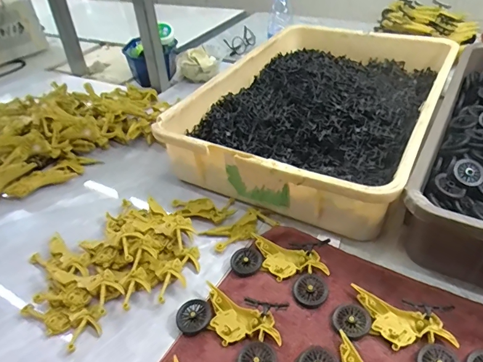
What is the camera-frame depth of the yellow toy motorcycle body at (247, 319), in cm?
40.4
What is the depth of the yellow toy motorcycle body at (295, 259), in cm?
45.7
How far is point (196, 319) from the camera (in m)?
0.41
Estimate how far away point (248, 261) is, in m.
0.47
